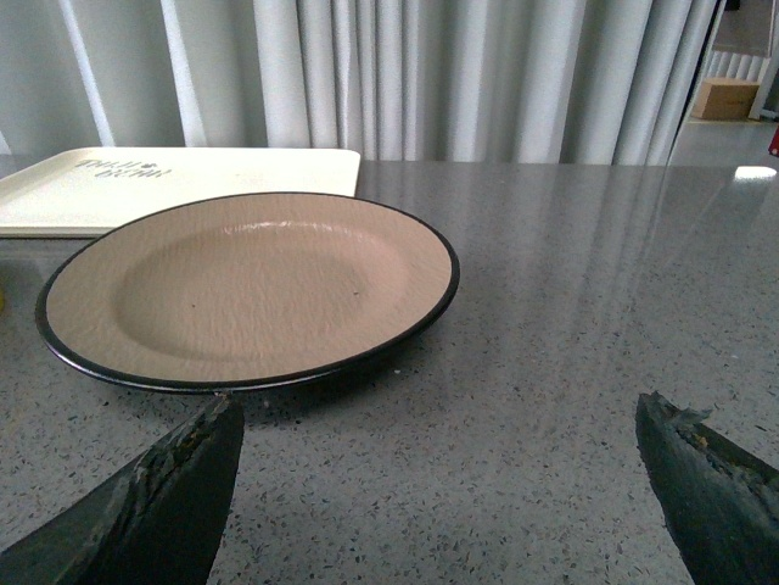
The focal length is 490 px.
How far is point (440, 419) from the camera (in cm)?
24.0
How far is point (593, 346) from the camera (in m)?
0.298
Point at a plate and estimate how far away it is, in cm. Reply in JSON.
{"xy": [245, 294], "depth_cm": 30.4}
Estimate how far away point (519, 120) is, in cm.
66.6
